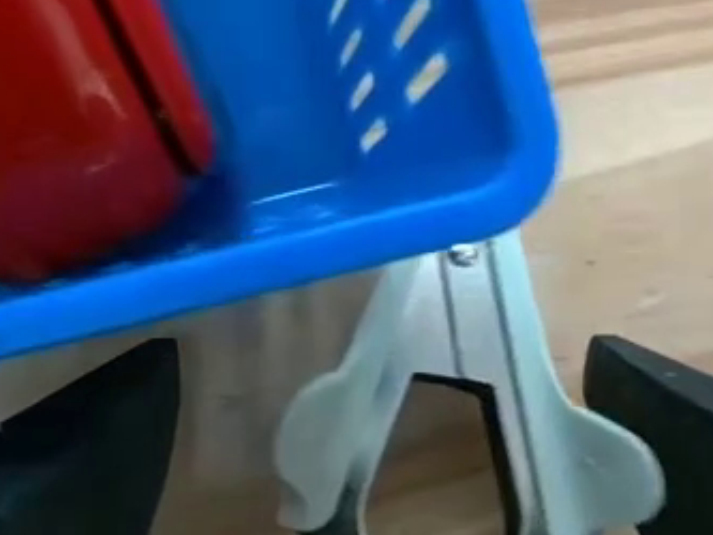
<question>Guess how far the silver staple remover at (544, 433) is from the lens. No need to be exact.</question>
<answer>0.10 metres</answer>
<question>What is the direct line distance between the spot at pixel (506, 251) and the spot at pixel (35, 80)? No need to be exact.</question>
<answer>0.08 metres</answer>
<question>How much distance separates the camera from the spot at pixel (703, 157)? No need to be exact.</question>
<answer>0.13 metres</answer>
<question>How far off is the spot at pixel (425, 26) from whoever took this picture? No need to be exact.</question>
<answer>0.08 metres</answer>
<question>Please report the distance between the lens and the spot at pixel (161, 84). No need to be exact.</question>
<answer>0.08 metres</answer>
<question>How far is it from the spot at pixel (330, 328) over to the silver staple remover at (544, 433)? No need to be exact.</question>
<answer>0.04 metres</answer>
